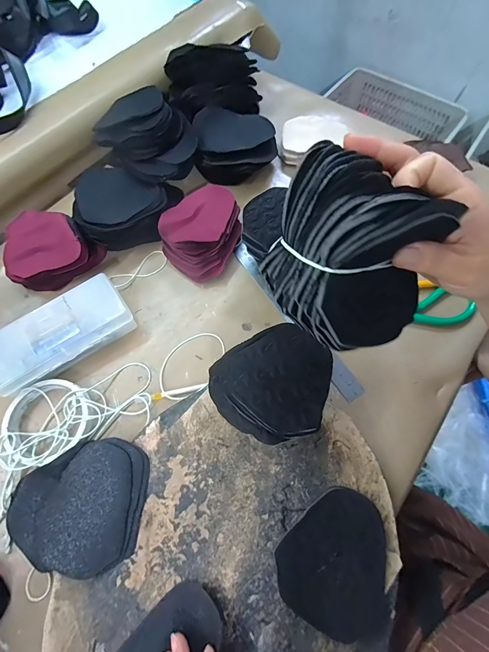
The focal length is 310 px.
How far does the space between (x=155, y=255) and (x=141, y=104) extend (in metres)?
0.203

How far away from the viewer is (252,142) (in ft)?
1.527

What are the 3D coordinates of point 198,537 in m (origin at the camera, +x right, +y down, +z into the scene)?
(-0.043, 0.202, 0.297)

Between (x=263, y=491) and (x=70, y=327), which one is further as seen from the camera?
(x=70, y=327)

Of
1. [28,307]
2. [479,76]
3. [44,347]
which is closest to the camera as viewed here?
[44,347]

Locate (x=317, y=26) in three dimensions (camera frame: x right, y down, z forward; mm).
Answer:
(272, -1109, 1155)

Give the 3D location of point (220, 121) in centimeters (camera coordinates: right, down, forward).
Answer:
(-3.7, -30.9, 47.1)

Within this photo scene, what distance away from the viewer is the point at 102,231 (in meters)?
0.396

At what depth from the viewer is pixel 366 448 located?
12.75 inches

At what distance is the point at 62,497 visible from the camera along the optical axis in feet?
1.034

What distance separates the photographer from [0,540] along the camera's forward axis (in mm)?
310

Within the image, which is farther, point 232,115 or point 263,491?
point 232,115

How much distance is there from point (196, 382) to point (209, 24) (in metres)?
0.614

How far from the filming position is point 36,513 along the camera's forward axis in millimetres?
317

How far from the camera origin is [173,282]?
425mm

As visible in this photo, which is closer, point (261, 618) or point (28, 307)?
point (261, 618)

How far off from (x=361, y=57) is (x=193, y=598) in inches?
63.76

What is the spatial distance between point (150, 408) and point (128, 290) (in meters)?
0.166

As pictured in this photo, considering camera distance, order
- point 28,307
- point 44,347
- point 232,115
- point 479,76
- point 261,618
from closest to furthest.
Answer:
point 261,618, point 44,347, point 28,307, point 232,115, point 479,76

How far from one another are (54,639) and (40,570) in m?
0.056

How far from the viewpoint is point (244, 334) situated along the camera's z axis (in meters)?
0.398

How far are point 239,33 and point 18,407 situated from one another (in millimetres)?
689

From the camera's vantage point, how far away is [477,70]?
1028 mm
